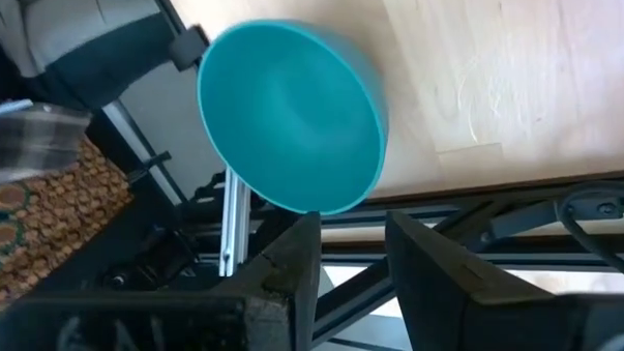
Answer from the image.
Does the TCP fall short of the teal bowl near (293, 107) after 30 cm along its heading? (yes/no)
no
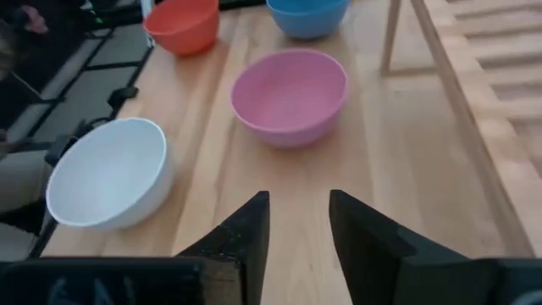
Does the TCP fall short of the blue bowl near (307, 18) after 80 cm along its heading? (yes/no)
no
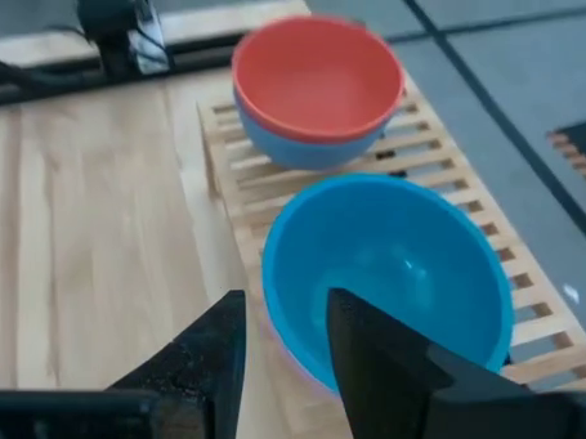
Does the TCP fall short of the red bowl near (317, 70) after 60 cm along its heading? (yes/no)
no
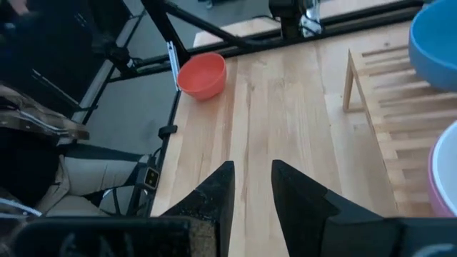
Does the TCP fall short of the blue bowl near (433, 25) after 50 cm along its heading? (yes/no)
no
